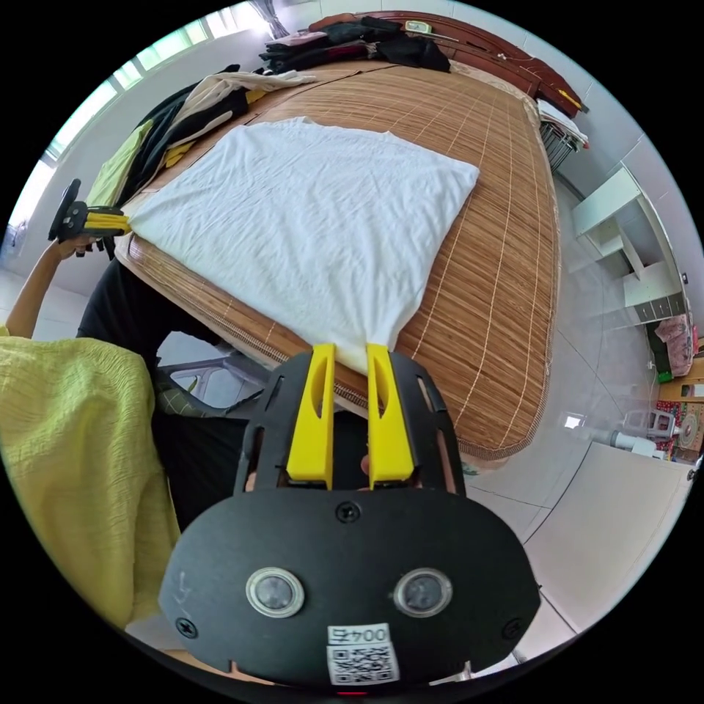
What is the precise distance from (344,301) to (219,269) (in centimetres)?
14.7

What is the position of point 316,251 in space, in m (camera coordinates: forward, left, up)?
(0.172, 0.034, 0.098)

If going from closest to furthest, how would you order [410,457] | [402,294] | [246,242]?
1. [410,457]
2. [402,294]
3. [246,242]

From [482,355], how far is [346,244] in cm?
16.1

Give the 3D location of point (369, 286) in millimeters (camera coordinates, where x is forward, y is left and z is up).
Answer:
(161, -13, 58)

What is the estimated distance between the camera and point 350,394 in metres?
0.165

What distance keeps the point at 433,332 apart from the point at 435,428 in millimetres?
117

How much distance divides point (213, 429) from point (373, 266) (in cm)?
25.4

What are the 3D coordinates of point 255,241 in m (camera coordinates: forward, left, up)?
(0.181, 0.103, 0.122)

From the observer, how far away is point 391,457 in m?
0.064

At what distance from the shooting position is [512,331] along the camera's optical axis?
17.1 cm

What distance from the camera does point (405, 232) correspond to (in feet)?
0.573

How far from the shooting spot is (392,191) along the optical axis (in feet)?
0.645

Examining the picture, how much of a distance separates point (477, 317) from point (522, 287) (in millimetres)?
93

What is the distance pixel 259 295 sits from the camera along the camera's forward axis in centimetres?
17.1

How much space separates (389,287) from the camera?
16.1 centimetres

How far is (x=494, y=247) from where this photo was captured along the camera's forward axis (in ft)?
0.635

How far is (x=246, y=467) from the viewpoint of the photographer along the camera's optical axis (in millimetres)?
59

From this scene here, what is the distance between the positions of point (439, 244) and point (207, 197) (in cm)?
33.9

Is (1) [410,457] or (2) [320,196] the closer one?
(1) [410,457]

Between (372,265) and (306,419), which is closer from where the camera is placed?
(306,419)

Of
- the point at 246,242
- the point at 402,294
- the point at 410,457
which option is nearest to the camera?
the point at 410,457
